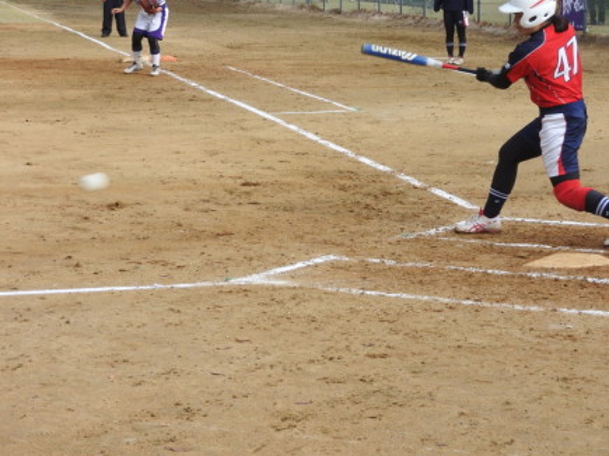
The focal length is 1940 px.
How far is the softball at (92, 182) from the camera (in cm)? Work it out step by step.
Endpoints: (79, 184), (109, 179)
Physical span ≈ 18.4 cm
Apparent span = √((109 - 79)² + (184 - 179)²) = 30 px
Depth = focal length · physical span / apparent span = 1940 · 18.4 / 30 = 1189.9 cm
